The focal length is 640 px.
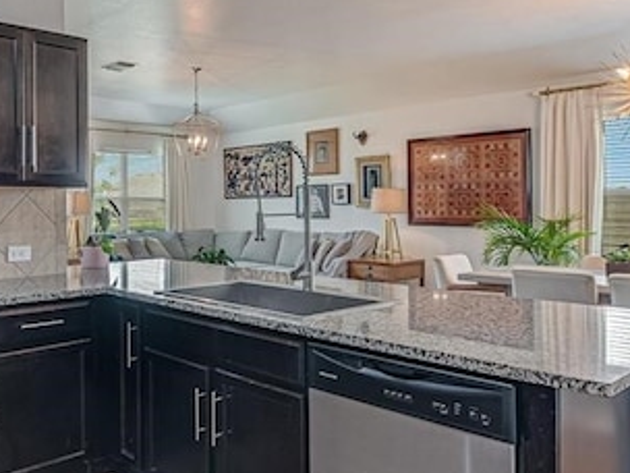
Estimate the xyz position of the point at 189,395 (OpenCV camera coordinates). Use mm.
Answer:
(-504, 624, 2521)

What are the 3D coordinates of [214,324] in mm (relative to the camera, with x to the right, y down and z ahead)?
(-382, 326, 2377)

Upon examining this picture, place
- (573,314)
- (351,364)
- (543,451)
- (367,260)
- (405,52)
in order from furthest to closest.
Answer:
(367,260) → (405,52) → (573,314) → (351,364) → (543,451)

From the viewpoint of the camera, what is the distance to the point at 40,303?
103 inches

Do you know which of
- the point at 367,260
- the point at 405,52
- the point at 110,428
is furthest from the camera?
the point at 367,260

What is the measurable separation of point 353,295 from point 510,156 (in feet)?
14.6

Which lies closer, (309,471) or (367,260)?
(309,471)

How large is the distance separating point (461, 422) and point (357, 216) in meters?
6.36

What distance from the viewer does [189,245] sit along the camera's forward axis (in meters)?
8.58

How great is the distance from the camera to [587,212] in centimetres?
623

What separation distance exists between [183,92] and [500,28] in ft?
12.3

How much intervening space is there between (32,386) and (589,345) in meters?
2.08

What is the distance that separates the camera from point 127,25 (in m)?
4.61

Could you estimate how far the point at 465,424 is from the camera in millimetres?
1697

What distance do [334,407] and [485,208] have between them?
5064 mm

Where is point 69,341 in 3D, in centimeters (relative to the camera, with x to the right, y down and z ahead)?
(-109, 47, 273)

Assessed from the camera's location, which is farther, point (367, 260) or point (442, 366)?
point (367, 260)

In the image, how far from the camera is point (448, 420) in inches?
68.0

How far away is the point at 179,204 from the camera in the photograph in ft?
29.6

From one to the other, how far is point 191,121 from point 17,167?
319cm

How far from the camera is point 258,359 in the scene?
222cm

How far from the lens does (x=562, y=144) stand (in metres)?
6.33
